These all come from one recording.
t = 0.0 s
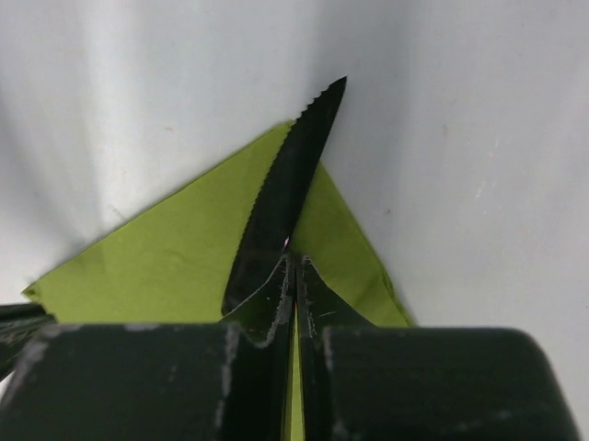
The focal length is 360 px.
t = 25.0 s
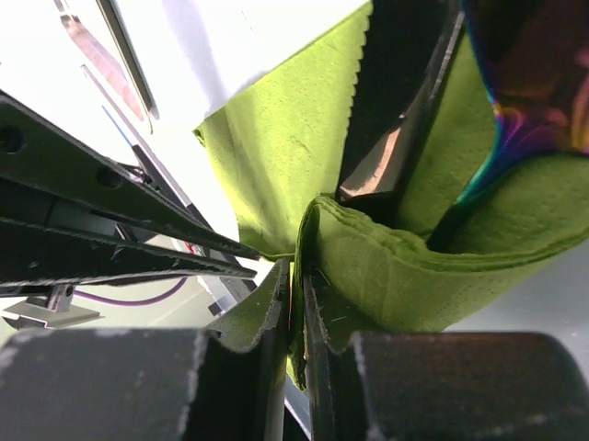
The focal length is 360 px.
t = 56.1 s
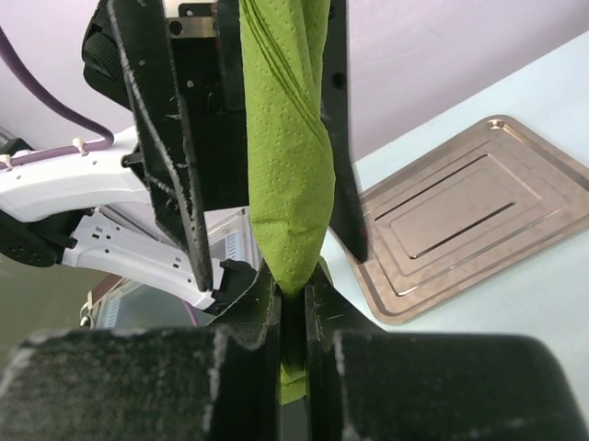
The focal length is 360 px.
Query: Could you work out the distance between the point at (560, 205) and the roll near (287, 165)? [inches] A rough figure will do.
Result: That's roughly 20 in.
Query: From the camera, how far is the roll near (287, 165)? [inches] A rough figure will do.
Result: It's 4 in away.
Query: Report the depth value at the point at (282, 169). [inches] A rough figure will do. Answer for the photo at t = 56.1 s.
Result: Approximately 4 in.
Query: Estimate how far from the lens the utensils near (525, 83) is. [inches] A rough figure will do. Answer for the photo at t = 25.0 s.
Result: Roughly 2 in from the viewpoint.
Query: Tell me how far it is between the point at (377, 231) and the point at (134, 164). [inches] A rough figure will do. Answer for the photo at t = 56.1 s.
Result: Estimated: 16 in.
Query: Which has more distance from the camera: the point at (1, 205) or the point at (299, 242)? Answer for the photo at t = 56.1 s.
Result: The more distant is the point at (1, 205).
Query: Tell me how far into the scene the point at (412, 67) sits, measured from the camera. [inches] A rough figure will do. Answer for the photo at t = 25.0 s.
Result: Depth: 3 in.
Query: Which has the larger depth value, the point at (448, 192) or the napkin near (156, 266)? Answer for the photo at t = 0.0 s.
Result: I'd go with the napkin near (156, 266).
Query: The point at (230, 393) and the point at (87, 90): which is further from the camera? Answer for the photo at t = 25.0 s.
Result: The more distant is the point at (87, 90).
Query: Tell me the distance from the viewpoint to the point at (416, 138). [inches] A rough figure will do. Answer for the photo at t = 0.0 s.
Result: The depth is 5 in.
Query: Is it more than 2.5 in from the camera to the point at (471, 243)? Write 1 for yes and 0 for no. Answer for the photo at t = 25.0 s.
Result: 1
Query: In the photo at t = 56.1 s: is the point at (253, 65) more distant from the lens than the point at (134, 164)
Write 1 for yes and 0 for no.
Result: 0
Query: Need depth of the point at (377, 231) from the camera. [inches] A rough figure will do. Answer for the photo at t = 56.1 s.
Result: About 24 in.
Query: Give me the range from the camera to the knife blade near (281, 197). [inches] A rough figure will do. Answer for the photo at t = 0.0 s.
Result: 6 in or so.
